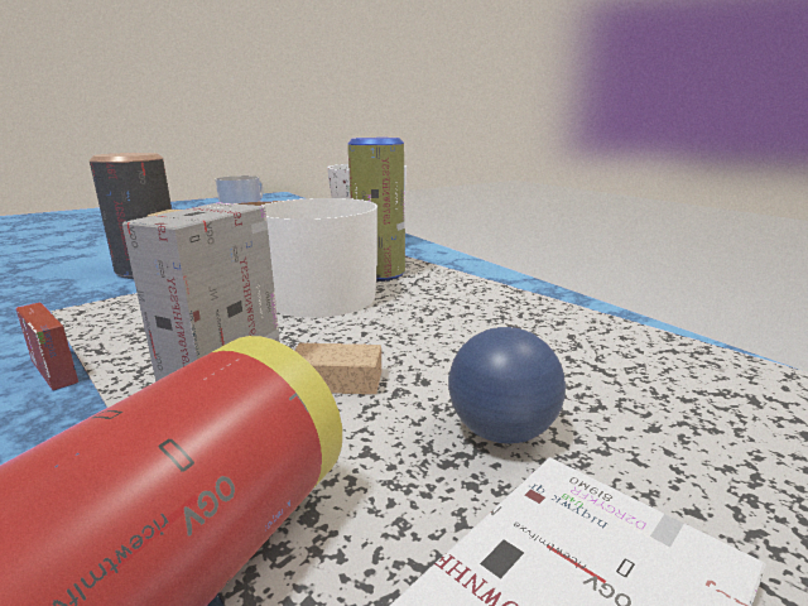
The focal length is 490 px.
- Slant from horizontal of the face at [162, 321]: 90°
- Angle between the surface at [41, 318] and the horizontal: 0°
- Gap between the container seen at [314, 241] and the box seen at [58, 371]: 5.8 inches
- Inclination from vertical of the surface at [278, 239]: 1°
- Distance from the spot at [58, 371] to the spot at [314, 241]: 7.3 inches
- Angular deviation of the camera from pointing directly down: 69°
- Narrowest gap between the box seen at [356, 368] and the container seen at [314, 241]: 3.4 inches
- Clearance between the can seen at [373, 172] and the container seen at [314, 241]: 0.2 inches
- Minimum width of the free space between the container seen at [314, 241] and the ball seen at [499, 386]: 6.4 inches
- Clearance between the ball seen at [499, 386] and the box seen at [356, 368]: 1.9 inches
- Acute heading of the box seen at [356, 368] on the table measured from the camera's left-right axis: 4°
